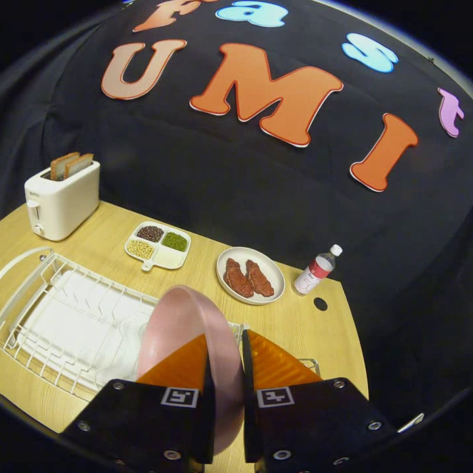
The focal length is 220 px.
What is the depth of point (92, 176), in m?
0.44
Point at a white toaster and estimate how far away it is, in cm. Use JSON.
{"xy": [63, 201], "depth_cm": 35.0}
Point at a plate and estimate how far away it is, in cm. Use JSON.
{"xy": [241, 253], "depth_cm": 60.7}
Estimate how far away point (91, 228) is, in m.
0.49
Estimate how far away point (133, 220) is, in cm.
57.7
